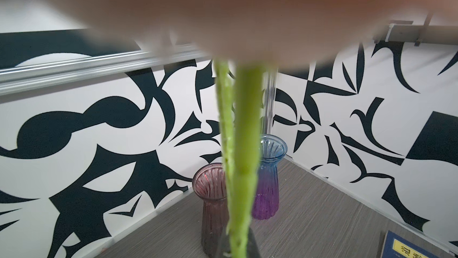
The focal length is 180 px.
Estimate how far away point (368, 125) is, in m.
0.546
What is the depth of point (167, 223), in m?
0.525
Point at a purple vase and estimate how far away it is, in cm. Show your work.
Location: (265, 206)
Edges: (265, 219), (274, 136)
Size in pixels = √((274 − 265)² + (219 − 136)²) = 83 px
True size ≈ 23.3 cm
Depth = focal length × true size / size in pixels = 180 × 23.3 / 83 = 50.5 cm
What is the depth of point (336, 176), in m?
0.685
